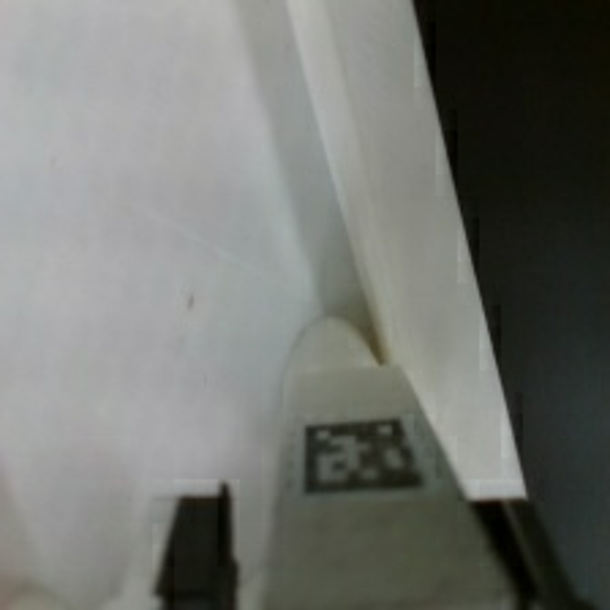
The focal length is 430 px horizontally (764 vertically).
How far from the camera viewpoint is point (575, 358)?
0.155 m

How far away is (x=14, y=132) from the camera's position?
13.0 cm

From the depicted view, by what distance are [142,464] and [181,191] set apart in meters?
0.053

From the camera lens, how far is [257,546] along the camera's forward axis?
149mm

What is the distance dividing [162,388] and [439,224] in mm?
92

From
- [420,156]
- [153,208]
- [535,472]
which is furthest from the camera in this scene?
[535,472]

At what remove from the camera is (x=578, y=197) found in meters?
0.149

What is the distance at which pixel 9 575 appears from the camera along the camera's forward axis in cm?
14.4

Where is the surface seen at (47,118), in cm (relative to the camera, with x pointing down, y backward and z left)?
(-3.1, -13.0, 7.9)

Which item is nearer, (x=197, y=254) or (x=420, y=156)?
(x=420, y=156)

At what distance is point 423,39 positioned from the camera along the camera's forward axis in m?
0.139

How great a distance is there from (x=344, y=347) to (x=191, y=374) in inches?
1.99

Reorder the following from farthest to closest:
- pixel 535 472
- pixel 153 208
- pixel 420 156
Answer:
pixel 535 472 → pixel 153 208 → pixel 420 156

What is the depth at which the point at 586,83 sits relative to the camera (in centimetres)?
14.5

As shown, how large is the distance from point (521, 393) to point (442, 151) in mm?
70

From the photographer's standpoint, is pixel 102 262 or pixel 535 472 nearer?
pixel 102 262

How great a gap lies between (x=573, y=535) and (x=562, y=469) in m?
0.016

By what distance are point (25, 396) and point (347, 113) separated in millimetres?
113

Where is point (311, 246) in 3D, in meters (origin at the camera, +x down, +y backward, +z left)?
(-0.010, -0.140, -0.001)

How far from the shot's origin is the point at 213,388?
142 millimetres

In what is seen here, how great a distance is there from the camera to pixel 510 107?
0.471ft

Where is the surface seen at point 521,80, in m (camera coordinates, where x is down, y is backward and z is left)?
(-0.041, -0.143, -0.070)
